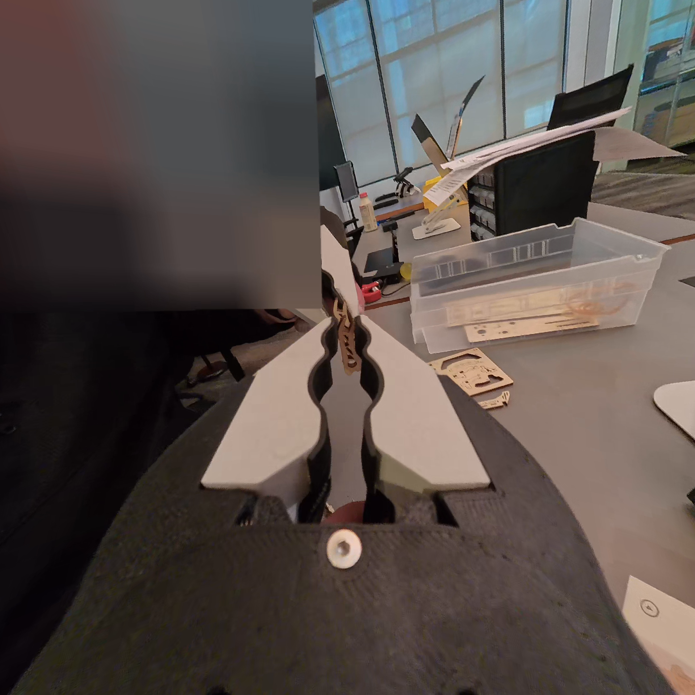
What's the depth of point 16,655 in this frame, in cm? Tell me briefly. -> Point 16,655 sits 18.1 centimetres from the camera.
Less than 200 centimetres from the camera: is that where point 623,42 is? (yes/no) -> no
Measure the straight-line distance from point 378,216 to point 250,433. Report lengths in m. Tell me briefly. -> Straight-line distance, point 378,216 to point 250,433: 1.810 metres.
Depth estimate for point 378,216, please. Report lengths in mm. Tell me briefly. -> From where the picture was taken, point 378,216 is about 1692 millimetres away.
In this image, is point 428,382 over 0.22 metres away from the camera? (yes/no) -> no
